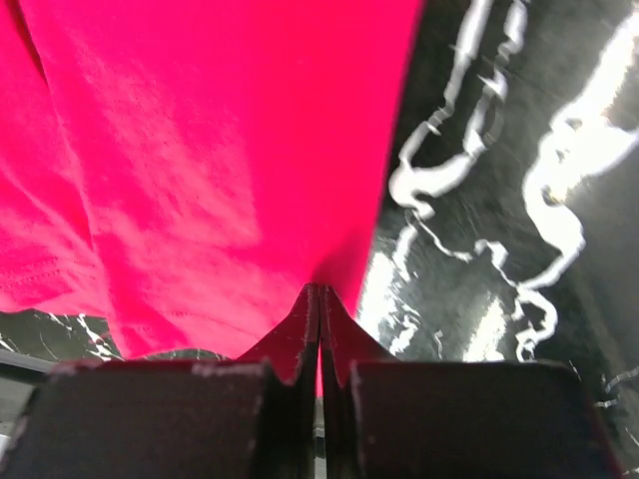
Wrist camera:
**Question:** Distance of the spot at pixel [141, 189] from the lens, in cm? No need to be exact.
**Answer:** approximately 14 centimeters

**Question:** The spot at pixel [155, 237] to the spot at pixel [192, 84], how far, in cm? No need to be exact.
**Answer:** approximately 7 centimeters

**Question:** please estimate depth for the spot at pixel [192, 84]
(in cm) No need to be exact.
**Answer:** approximately 11 centimeters

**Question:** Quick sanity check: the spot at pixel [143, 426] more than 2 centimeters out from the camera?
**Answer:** yes

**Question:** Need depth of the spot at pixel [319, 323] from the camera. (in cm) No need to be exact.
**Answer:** approximately 10 centimeters

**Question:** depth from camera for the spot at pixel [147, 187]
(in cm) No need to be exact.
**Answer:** approximately 14 centimeters

